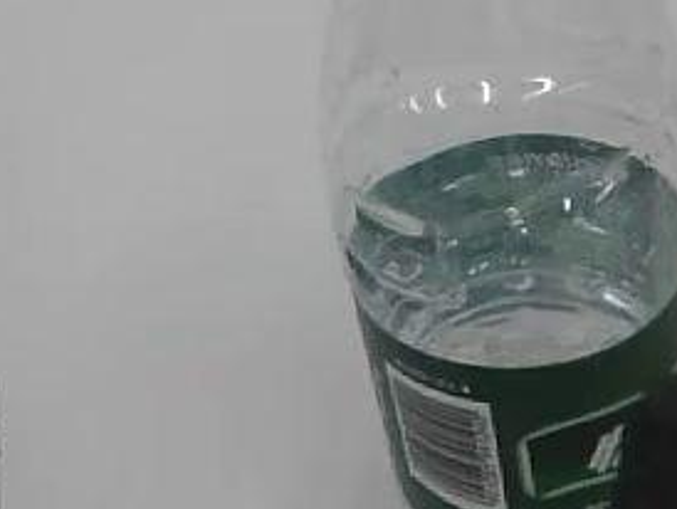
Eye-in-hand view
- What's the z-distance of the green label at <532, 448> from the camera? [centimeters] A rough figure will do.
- 19 cm.
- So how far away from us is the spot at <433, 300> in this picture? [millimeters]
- 176 mm.
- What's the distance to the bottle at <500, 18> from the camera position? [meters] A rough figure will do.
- 0.16 m.
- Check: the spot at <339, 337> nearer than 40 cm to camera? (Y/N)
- Y.
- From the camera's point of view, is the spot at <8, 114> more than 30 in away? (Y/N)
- N.
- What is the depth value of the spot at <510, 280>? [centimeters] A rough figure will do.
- 17 cm.
